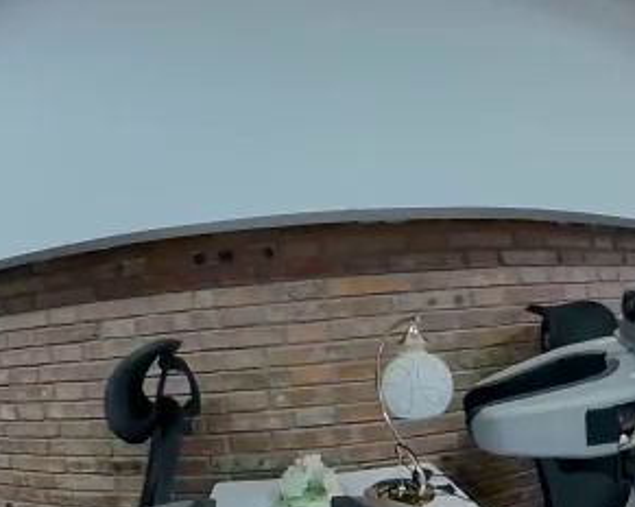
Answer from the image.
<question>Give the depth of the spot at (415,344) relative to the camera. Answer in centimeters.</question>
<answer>around 59.7 centimeters</answer>
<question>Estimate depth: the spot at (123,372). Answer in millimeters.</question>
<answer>around 411 millimeters</answer>
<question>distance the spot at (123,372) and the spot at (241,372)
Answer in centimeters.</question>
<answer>around 44.1 centimeters</answer>
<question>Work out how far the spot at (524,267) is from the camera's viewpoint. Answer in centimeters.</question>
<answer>around 97.3 centimeters</answer>
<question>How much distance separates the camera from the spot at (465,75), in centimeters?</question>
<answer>around 93.6 centimeters</answer>
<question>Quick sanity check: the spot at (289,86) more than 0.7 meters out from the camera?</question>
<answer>yep</answer>
